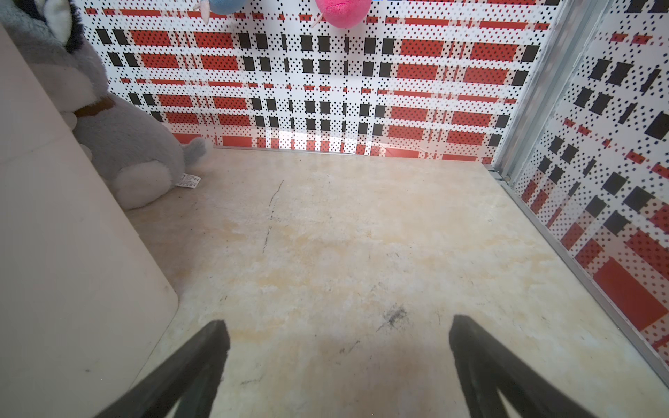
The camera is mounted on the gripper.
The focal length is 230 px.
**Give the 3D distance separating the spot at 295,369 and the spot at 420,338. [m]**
0.107 m

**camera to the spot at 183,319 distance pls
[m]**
0.211 m

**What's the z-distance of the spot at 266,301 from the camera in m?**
0.226 m

